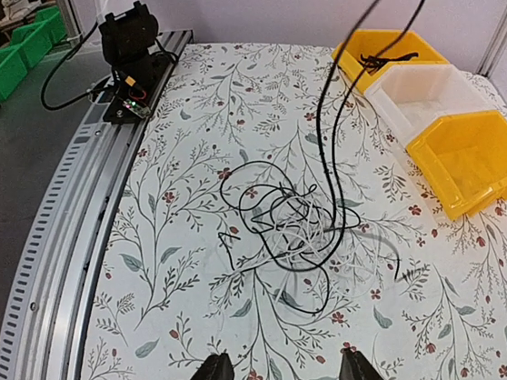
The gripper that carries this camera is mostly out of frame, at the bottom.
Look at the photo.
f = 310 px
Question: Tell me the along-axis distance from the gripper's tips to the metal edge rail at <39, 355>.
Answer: ~9.2 cm.

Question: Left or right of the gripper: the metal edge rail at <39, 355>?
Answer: Left.

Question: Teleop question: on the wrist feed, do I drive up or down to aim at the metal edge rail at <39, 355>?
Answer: Down.

